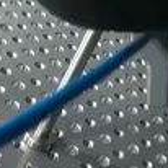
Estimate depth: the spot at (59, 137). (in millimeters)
295 mm
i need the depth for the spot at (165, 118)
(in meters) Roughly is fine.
0.36 m
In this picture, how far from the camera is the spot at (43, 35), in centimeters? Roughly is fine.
38 cm
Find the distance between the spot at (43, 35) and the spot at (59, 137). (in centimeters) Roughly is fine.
11 cm
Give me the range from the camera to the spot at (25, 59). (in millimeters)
342 mm
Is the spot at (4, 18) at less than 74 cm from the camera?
yes
